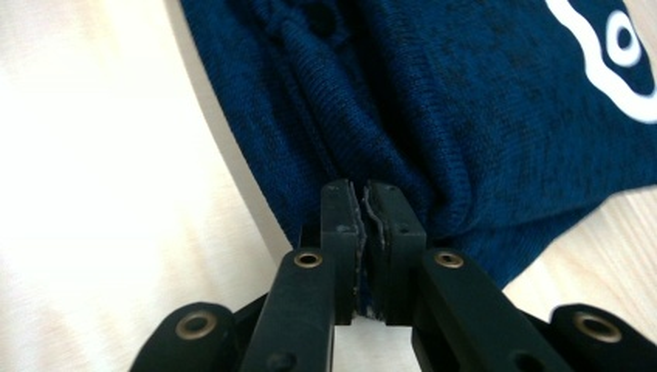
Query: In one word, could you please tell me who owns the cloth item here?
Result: Unknown
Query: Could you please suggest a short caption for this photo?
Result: Robot gripper on dark blue fabric
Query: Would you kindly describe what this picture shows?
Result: A black two-fingered gripper is at a piece of dark blue fabric with a white design, which lies on a pale, wood-like surface.
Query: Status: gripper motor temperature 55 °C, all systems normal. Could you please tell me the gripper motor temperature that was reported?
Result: The reported gripper motor temperature is 55 °C.
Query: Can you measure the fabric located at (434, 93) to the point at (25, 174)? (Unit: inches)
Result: 5.3
